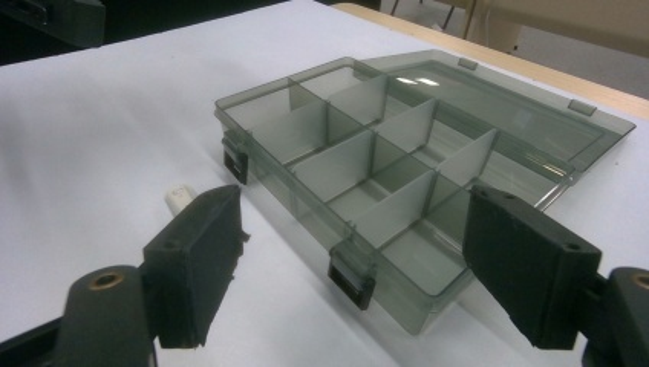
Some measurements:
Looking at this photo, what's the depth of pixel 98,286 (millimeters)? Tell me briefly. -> Approximately 63 mm.
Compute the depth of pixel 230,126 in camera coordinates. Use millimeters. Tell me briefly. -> It's about 225 mm away.
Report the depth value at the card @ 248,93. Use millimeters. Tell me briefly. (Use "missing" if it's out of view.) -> missing
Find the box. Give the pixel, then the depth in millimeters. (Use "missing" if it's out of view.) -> 398,175, 209 mm
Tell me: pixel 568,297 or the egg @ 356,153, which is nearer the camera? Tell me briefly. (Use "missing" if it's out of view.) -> missing
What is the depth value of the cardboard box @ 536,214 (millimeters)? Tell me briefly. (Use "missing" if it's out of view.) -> missing
